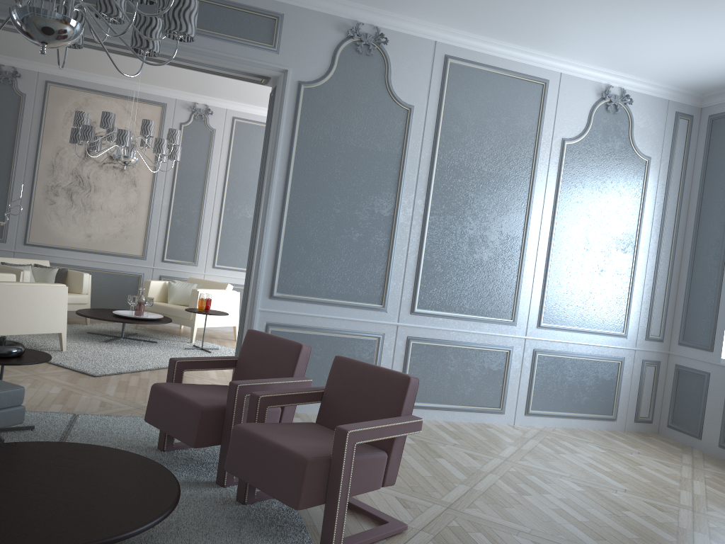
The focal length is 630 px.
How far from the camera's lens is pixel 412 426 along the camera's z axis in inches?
98.3

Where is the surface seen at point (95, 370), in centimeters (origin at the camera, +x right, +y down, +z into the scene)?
(-195, 80, 458)

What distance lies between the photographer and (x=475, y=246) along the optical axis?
14.9ft

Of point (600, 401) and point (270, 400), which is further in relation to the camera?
point (600, 401)

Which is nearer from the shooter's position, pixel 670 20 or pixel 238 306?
pixel 670 20

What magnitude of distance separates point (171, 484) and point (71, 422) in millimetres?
1542

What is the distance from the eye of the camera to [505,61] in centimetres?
456

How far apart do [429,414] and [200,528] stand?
243 centimetres

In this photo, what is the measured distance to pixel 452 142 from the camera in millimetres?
4463

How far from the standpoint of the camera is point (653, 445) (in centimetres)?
464

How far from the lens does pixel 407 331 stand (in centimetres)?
442

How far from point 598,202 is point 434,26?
1836 millimetres

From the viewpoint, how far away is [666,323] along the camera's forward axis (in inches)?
200

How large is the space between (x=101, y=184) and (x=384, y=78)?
168 inches

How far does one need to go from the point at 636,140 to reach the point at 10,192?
249 inches

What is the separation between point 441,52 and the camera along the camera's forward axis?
4413 millimetres

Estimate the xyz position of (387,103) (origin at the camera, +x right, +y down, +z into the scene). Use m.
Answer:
(0.17, -1.08, 4.31)

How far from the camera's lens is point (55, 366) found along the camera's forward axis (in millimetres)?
4605

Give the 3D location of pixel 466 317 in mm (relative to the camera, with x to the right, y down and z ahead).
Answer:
(754, 409, 4533)

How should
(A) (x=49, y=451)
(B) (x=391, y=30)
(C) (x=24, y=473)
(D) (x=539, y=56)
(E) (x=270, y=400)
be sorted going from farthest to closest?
(D) (x=539, y=56) > (B) (x=391, y=30) > (E) (x=270, y=400) > (A) (x=49, y=451) > (C) (x=24, y=473)

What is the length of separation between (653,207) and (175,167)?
5.15 meters

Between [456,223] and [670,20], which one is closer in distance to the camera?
[670,20]

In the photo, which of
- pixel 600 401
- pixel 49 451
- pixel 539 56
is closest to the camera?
pixel 49 451
